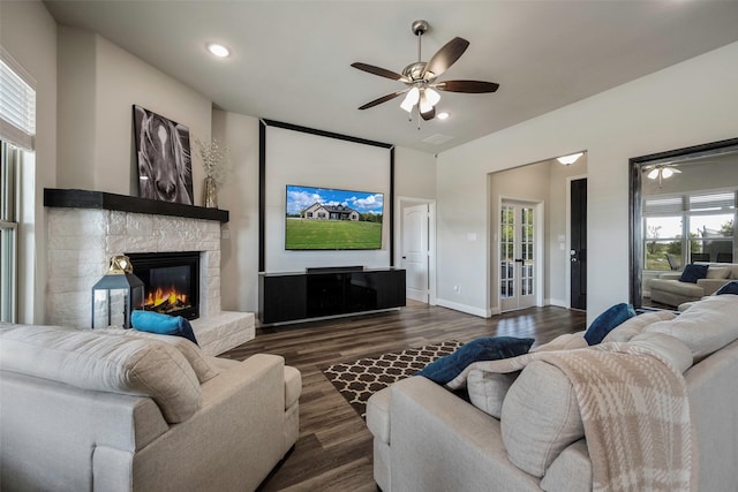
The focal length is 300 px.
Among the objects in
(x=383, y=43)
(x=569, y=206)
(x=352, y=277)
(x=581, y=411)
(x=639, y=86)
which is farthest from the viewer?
(x=569, y=206)

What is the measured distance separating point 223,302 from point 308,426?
8.10 feet

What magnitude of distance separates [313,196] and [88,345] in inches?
140

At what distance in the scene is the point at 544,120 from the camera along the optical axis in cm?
381

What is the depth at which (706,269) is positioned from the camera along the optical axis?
2.67 meters

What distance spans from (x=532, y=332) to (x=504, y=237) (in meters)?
1.74

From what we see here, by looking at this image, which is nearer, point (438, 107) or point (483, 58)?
point (483, 58)

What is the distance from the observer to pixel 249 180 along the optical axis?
3977 millimetres

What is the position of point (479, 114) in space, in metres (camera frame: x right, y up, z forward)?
(1.40, 1.67, 3.80)

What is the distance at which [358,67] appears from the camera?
2254 mm

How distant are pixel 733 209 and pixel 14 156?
542cm

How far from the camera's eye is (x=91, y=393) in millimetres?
866

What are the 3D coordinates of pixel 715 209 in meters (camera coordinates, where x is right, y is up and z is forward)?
(3.05, 0.32, 2.63)

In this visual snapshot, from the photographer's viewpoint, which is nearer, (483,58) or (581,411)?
(581,411)

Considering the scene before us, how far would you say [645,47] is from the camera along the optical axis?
2488 mm

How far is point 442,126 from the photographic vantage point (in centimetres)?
419

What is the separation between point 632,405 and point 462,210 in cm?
453

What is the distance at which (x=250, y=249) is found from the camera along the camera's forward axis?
4016mm

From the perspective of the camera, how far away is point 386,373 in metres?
2.64

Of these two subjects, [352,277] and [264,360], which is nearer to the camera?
[264,360]

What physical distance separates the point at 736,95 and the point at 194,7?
4.27m

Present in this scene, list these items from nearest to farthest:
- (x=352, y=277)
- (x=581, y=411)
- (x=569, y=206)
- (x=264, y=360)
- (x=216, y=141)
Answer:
(x=581, y=411), (x=264, y=360), (x=216, y=141), (x=352, y=277), (x=569, y=206)

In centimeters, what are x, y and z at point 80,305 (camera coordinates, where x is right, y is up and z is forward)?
(-218, -45, 225)
